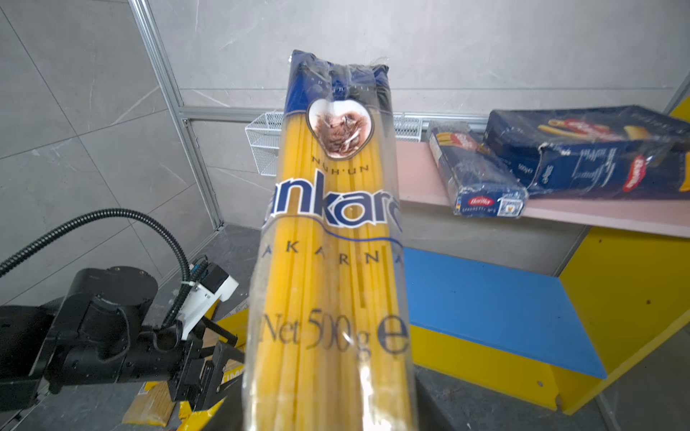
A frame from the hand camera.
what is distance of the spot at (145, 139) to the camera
approximately 29.1 inches
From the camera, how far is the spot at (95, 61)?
approximately 23.8 inches
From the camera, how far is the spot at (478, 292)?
approximately 20.3 inches
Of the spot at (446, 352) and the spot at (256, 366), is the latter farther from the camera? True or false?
false
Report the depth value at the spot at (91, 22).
approximately 23.2 inches
